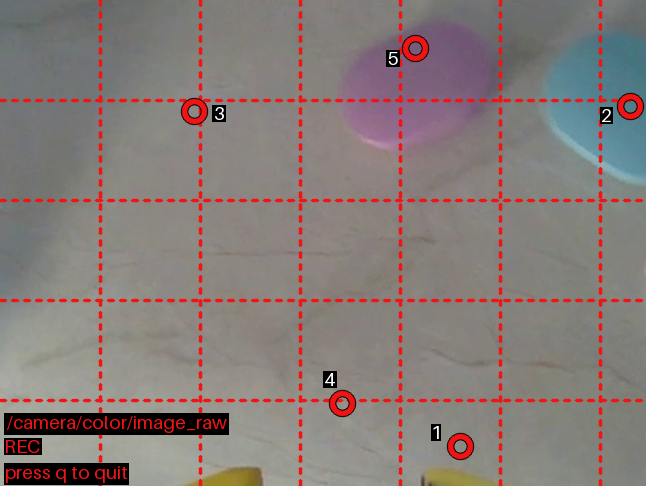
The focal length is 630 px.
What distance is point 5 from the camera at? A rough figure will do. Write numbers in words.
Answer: Twenty-four centimetres
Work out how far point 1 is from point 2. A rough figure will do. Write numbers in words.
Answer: Fourteen centimetres
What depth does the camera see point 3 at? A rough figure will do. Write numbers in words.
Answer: Thirty-one centimetres
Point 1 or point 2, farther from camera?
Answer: Point 1
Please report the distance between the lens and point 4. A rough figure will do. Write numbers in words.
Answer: Twenty-seven centimetres
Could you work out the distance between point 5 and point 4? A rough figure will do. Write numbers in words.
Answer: Fifteen centimetres
